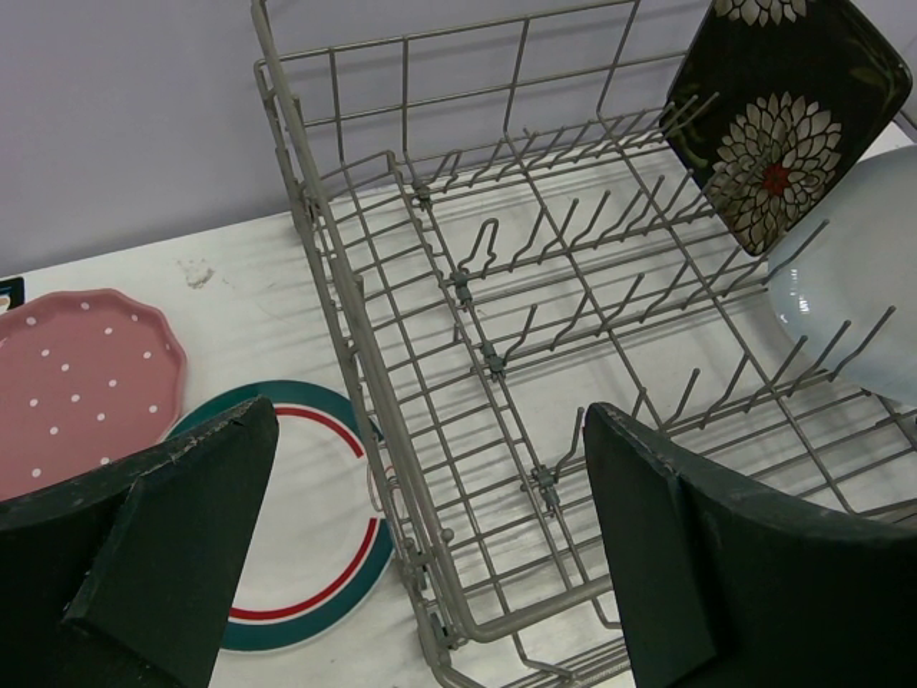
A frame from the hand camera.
The dark floral plate at pixel [807, 82] sits 0.450 metres from the gripper's fingertips.
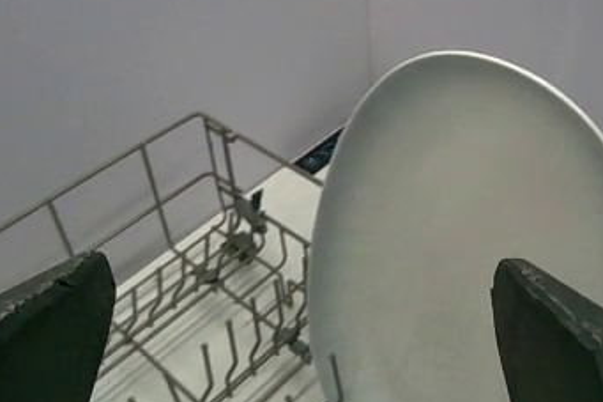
The smooth white ceramic plate at pixel [469, 167] sits 0.236 metres from the gripper's fingertips.
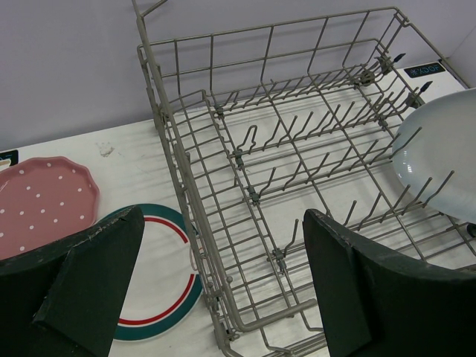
The teal-and-red-rimmed round plate at pixel [164, 290] sits 0.324 metres from the gripper's fingertips.
